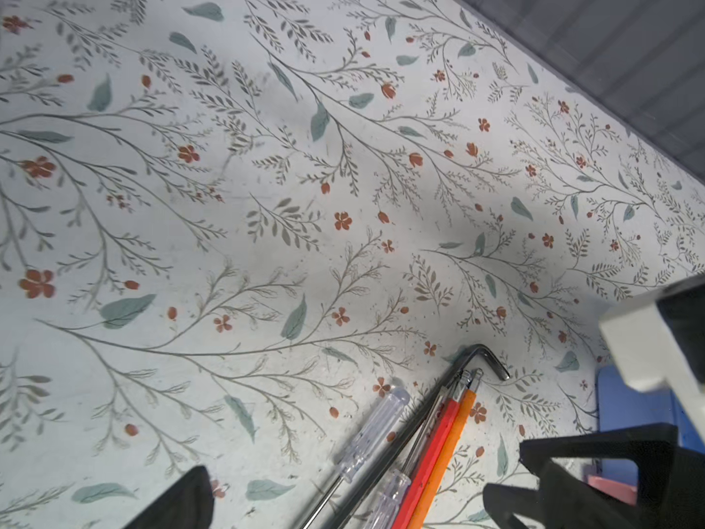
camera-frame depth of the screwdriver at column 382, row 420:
26 centimeters
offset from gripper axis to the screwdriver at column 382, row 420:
1 centimeter right, 11 centimeters down
